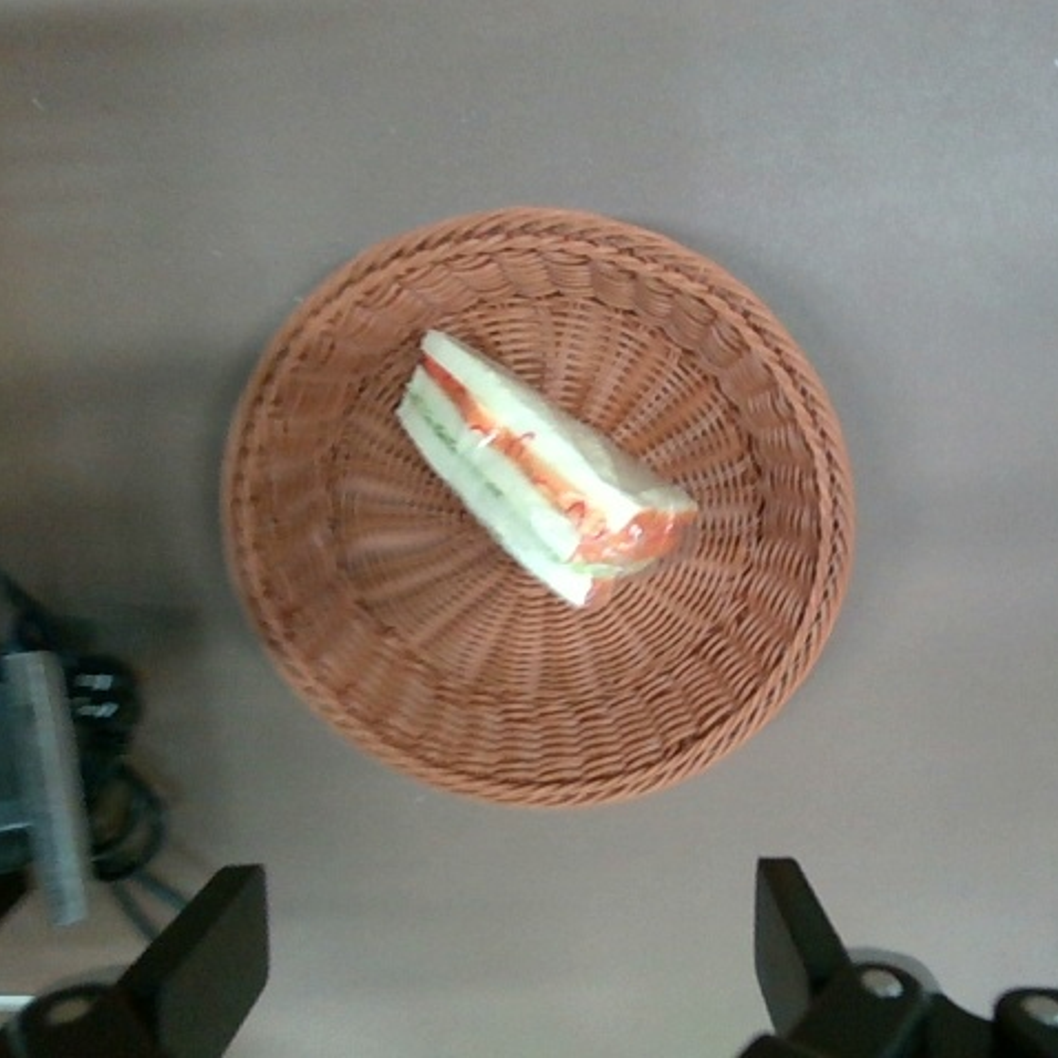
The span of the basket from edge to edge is 11.3 inches.
